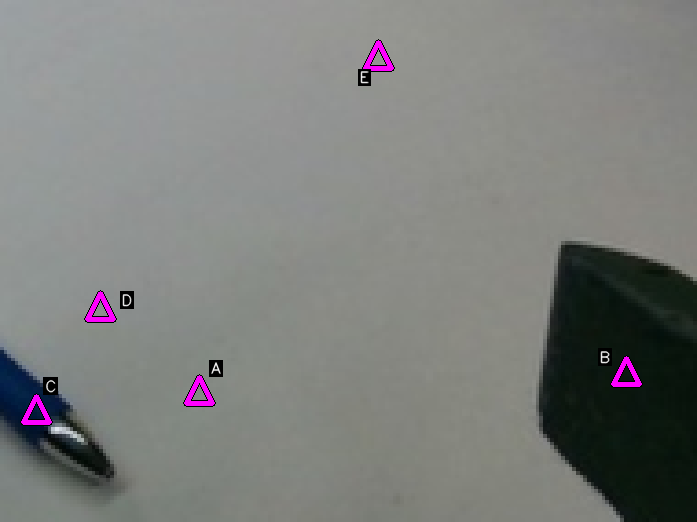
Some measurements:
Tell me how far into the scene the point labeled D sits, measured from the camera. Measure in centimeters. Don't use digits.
Twenty centimetres.
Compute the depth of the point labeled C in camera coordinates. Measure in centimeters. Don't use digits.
Seventeen centimetres.
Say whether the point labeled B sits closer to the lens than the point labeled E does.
Yep.
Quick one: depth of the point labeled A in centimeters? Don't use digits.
Nineteen centimetres.
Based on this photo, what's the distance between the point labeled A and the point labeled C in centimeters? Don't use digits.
Four centimetres.
